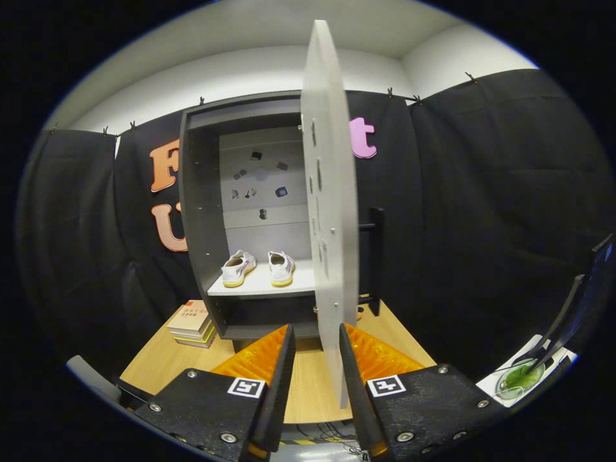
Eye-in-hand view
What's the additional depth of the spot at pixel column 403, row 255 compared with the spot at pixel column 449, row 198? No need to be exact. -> 156 millimeters
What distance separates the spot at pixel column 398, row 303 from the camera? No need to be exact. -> 1054 millimeters
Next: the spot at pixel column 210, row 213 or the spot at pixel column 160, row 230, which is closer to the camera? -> the spot at pixel column 210, row 213
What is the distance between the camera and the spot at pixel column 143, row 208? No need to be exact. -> 893 millimeters
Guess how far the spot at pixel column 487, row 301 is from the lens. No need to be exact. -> 639 millimeters
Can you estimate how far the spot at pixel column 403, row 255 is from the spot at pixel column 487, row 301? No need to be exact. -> 532 millimeters
